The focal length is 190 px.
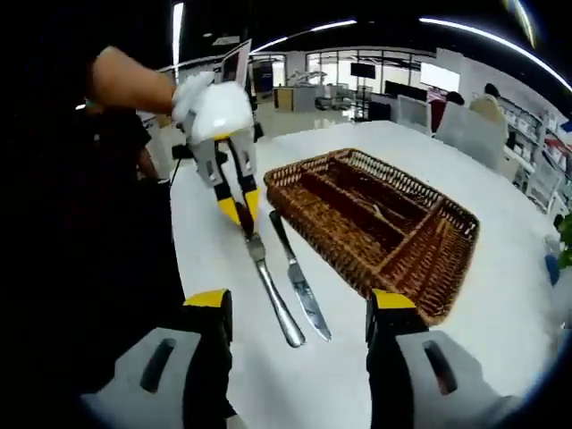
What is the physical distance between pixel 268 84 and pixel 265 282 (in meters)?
7.000

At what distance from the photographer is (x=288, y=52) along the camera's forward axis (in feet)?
16.286

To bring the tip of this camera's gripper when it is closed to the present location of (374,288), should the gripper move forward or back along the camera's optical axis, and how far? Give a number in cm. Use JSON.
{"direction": "forward", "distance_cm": 5.1}

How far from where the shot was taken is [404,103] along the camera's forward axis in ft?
5.435

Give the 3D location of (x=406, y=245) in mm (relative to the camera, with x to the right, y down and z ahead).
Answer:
(144, 47, 213)

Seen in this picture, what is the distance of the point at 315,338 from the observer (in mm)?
168

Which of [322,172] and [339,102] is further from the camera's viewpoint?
[339,102]

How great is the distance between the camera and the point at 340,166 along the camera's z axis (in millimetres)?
393

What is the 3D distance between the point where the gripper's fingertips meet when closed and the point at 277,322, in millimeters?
98

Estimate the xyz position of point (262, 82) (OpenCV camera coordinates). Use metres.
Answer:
(-1.179, -4.443, 5.482)

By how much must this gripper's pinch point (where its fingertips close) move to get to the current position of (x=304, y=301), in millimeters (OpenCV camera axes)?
(-1, 55, 77)

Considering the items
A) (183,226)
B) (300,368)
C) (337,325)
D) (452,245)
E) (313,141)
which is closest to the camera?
(300,368)

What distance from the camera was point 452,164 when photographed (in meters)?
0.519

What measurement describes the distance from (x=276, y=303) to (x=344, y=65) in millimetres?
6593

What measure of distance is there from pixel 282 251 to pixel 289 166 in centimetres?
17.8

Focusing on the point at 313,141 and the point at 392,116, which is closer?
the point at 313,141

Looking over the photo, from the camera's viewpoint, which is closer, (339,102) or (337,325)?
(337,325)

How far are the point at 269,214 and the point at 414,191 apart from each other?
0.297m

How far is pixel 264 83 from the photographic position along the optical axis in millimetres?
5503

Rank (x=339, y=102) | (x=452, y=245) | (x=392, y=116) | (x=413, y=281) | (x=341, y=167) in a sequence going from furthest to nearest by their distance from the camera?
(x=339, y=102)
(x=392, y=116)
(x=341, y=167)
(x=452, y=245)
(x=413, y=281)

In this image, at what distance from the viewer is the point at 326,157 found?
0.414 m

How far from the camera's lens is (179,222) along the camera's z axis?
32.2 centimetres

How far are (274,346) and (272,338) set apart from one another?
0.010 m

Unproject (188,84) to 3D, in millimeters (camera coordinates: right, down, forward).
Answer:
(-98, -113, 122)

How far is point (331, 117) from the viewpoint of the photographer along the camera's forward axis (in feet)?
14.025

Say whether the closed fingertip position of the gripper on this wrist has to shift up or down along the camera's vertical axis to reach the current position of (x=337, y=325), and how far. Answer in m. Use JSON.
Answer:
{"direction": "down", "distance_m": 0.075}

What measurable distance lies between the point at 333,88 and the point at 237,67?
18.017ft
